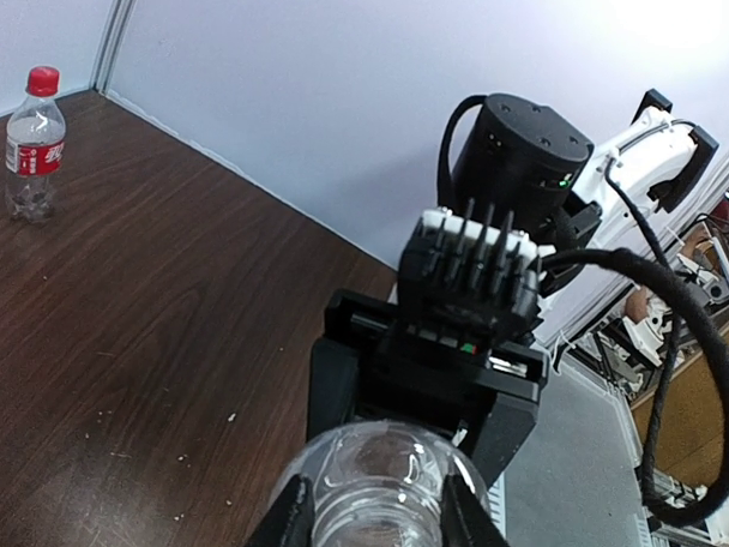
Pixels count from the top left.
greater camera distance (the spot at [520, 253], the spot at [514, 126])	The spot at [514, 126].
measured depth of the spot at [538, 202]	6.8 inches.
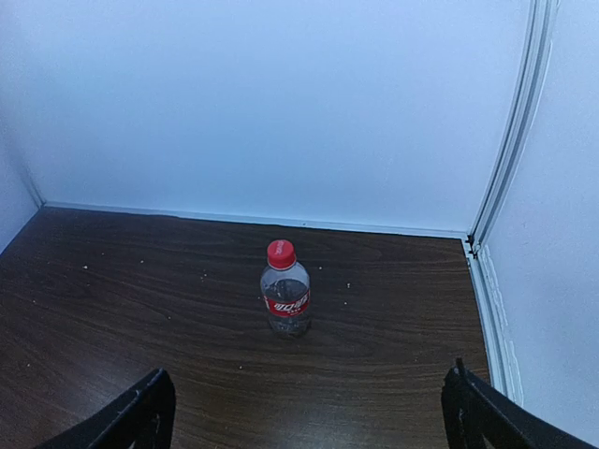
measured depth of the spot at [411, 255]	21.6 inches.
